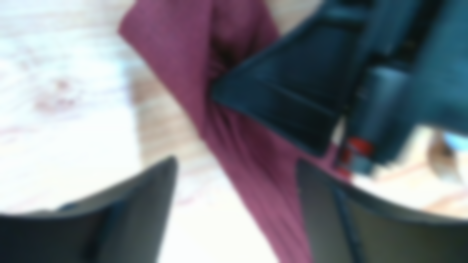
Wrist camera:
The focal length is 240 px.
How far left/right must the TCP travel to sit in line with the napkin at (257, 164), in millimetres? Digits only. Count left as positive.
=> -17
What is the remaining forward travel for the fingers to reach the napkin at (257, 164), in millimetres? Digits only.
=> 25
